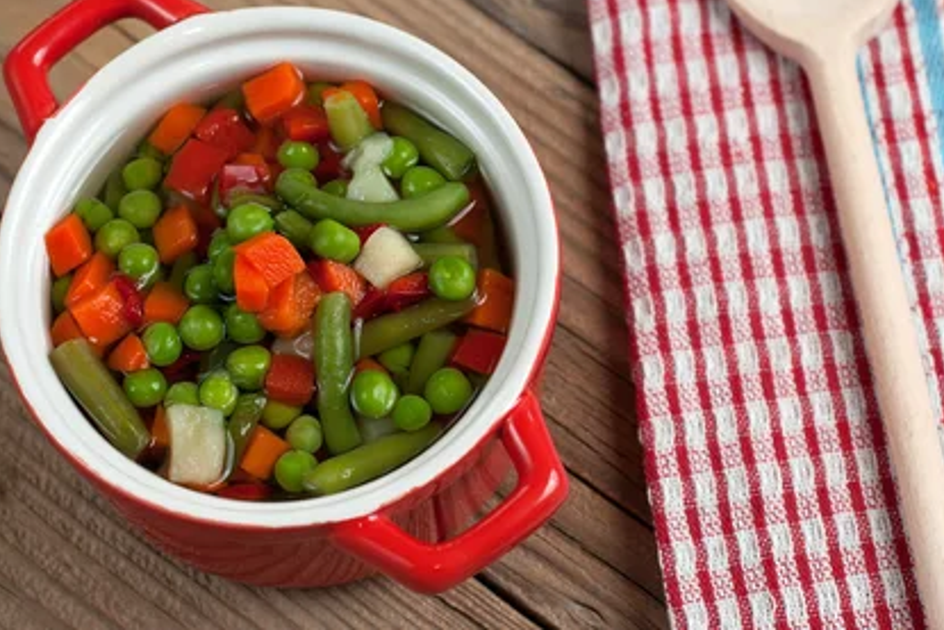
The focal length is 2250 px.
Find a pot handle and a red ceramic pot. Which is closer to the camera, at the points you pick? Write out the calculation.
Pot handle: pixel (485, 531), depth ≈ 42.2 cm
Red ceramic pot: pixel (203, 73), depth ≈ 47.0 cm
Compare the depths: 42.2 < 47.0
Closer: pot handle
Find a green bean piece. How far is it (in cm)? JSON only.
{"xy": [376, 212], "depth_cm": 46.5}
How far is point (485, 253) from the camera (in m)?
0.471
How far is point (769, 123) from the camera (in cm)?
52.7
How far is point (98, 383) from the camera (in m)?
0.447
